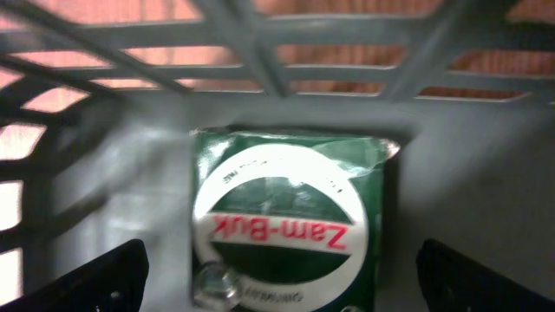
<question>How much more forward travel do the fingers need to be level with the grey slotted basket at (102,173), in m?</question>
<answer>Ignoring sideways offset, the grey slotted basket at (102,173) is ahead of the fingertips along the tool axis by 0.04 m.</answer>
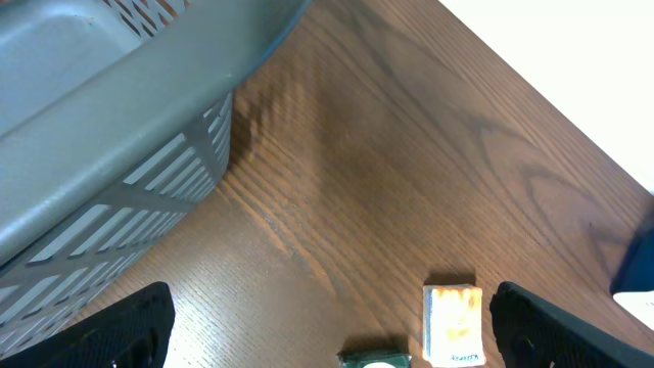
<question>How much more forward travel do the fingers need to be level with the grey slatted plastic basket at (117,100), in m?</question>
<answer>Ignoring sideways offset, the grey slatted plastic basket at (117,100) is ahead of the fingertips along the tool axis by 0.01 m.</answer>
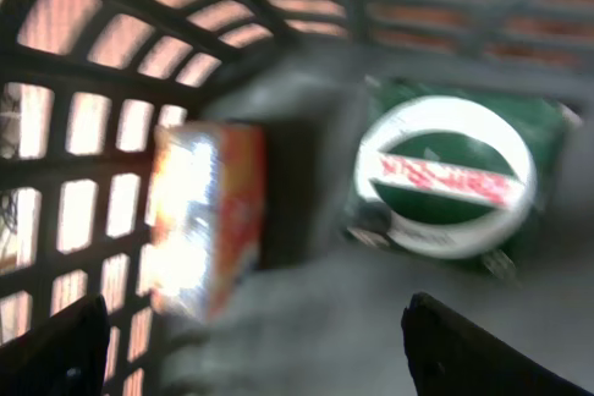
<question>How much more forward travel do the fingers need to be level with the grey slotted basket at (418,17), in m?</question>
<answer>Ignoring sideways offset, the grey slotted basket at (418,17) is ahead of the fingertips along the tool axis by 0.05 m.</answer>
